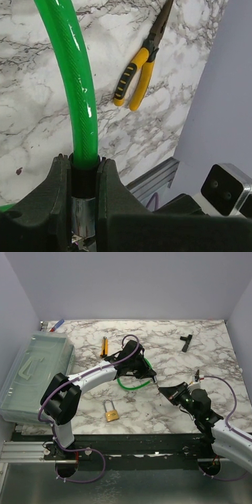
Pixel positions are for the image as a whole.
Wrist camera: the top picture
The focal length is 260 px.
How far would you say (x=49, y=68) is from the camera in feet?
0.829

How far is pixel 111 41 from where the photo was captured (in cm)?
30.9

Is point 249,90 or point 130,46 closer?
point 130,46

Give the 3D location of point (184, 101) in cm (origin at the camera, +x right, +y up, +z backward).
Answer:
(12.5, 5.4, -58.5)

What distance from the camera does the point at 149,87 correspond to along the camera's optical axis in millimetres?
431

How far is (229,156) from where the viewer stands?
0.633 m

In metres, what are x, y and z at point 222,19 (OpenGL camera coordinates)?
(0.199, 0.221, -0.568)

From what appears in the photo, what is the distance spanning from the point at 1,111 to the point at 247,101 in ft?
1.685

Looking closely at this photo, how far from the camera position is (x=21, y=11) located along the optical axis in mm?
205

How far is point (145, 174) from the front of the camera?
2.000 ft

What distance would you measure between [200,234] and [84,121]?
0.090 meters

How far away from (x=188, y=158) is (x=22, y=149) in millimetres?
509

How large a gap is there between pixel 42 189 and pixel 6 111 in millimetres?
165

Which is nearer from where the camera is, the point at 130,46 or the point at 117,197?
the point at 117,197

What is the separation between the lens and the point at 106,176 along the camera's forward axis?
0.109m

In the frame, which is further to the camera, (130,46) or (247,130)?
(247,130)

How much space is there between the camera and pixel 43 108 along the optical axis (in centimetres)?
26.9
